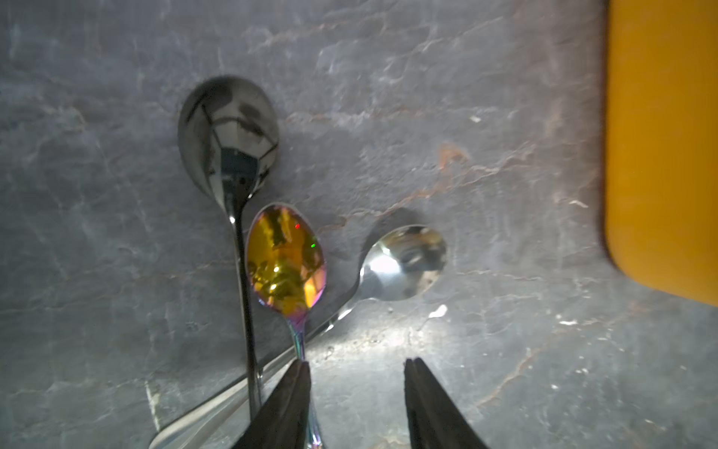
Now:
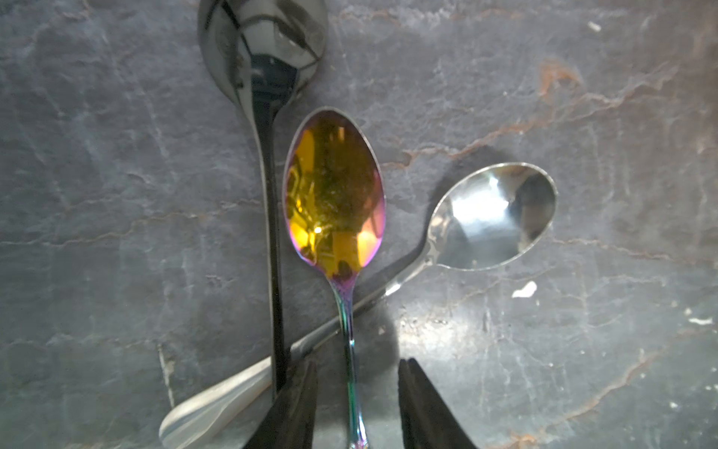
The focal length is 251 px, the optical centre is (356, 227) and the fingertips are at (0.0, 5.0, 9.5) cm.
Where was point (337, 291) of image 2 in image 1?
[292, 326]
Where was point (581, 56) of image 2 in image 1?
[467, 140]
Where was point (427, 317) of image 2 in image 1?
[365, 339]
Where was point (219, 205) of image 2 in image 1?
[195, 267]
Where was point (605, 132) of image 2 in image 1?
[489, 192]
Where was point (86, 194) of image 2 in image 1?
[82, 266]
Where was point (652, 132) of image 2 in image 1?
[522, 190]
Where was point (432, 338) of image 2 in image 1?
[370, 354]
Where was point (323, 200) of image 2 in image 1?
[277, 262]
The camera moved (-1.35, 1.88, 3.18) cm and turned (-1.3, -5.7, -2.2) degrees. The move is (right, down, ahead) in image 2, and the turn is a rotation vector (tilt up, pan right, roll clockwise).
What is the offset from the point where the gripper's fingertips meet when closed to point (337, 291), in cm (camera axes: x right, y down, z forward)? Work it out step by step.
In image 1: (292, 326)
Lens distortion: small, but non-square pixels can throw off triangulation
Depth by eye ≈ 9.2 cm
Right of the camera = (x - centre x) * depth / focal length = (337 - 356) * 9.2 / 251 = -0.7 cm
Down from the camera = (y - centre y) * depth / focal length = (291 - 227) * 9.2 / 251 = 2.3 cm
Offset = (right, down, depth) - fingertips = (-0.7, 2.3, 9.2) - (0.0, 5.0, 9.5) = (-0.7, -2.7, -0.3) cm
Would closing now pinch that exact spot? no
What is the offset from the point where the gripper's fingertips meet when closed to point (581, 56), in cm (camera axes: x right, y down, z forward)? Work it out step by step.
In image 1: (467, 140)
Lens distortion: small
Without the rotation = (467, 140) rotated by (1.3, 5.7, 2.2) degrees = (503, 134)
Shift in x = 503 - 581 = -78 px
Pixels from centre = 503 - 356 = 147 px
Depth = (focal length * move right - pixels from centre * move ahead) / shift = (251 * (-1.35) - 147 * 3.18) / (-78) = (-338.85 - 467.46) / (-78) = -806.31 / (-78) = 10.3 cm
Right of the camera ≈ 9.2 cm
Down from the camera ≈ -6.6 cm
Offset = (right, down, depth) - fingertips = (9.2, -6.6, 10.3) - (0.0, 5.0, 9.5) = (9.2, -11.6, 0.8) cm
Would closing now pinch that exact spot? no
